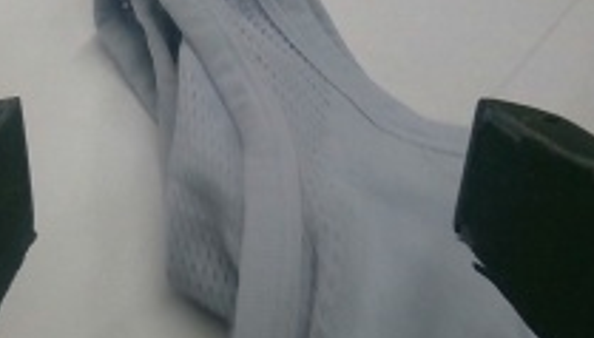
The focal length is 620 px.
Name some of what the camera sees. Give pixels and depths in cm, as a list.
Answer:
- garment [240, 126]: 18.3 cm

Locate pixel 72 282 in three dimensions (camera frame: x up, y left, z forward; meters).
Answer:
(-0.032, 0.062, 0.163)

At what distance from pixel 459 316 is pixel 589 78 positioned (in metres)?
0.14

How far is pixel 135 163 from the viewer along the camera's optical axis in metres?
0.19

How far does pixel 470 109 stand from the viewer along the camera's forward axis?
0.25 meters

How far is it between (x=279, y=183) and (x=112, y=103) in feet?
0.21

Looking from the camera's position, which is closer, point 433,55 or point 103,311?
point 103,311

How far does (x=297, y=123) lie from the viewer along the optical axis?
20.2 cm

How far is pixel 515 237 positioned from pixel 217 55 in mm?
120

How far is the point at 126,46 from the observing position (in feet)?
0.68

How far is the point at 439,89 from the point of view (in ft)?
0.81

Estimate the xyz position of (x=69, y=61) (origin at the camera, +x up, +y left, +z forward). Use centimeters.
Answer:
(3.6, 7.6, 20.0)

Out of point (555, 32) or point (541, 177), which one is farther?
point (555, 32)

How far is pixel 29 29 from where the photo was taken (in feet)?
0.66

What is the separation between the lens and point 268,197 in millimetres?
171

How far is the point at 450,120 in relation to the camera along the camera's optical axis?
24.1 centimetres

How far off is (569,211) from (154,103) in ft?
0.47

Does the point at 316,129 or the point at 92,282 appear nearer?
the point at 92,282
